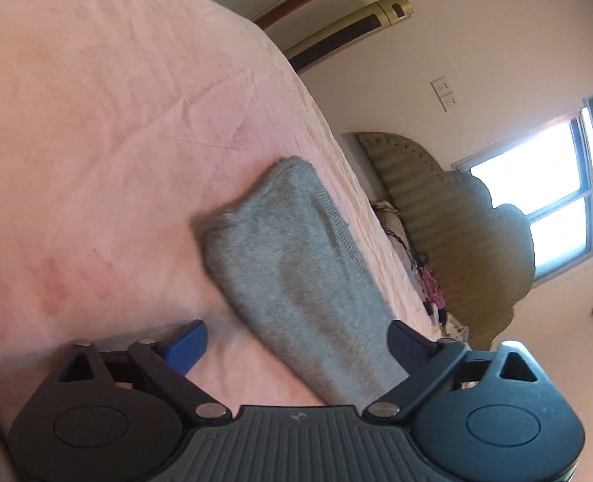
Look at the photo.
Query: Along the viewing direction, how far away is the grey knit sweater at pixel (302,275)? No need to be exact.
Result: approximately 236 millimeters
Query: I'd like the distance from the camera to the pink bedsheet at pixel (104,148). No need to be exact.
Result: approximately 127 millimeters
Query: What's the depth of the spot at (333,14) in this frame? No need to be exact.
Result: approximately 1092 millimeters
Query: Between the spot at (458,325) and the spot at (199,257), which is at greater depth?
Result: the spot at (458,325)
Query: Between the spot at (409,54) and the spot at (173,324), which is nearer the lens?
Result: the spot at (173,324)
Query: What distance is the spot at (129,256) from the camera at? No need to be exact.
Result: approximately 122 millimeters
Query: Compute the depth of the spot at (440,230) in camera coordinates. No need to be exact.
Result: approximately 1507 millimeters
